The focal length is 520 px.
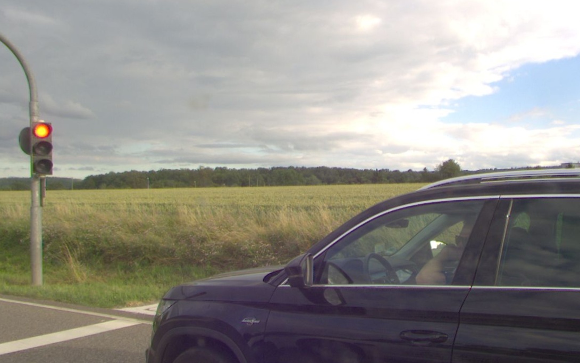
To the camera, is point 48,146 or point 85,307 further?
point 48,146

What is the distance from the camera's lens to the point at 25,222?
1862 centimetres

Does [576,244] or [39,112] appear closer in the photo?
[576,244]

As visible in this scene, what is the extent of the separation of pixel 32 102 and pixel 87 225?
5347 millimetres

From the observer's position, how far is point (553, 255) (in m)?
2.17

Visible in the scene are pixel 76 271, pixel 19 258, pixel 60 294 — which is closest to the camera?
pixel 60 294

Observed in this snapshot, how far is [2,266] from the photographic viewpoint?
16.4 metres

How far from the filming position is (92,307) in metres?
8.56

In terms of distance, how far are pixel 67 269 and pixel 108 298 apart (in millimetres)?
6762

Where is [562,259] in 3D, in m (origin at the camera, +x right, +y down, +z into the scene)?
(1.17, 0.32, 2.16)

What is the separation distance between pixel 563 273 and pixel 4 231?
20904 mm

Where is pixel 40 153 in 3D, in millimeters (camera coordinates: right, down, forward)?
(-5397, -568, 11773)

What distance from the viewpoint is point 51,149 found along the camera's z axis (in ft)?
39.1

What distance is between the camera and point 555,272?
6.88 feet

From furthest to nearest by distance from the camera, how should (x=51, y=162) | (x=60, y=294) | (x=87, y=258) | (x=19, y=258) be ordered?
(x=19, y=258) > (x=87, y=258) > (x=51, y=162) > (x=60, y=294)

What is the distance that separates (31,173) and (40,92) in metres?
1.76

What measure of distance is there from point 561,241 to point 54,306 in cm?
837

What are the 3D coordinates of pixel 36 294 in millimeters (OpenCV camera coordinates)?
(-4608, 2001, 9805)

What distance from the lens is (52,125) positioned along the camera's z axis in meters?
11.8

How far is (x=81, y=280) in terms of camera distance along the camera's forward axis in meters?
12.5

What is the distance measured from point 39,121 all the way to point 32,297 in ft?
13.1

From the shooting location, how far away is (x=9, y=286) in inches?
428

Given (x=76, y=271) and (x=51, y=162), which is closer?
(x=51, y=162)
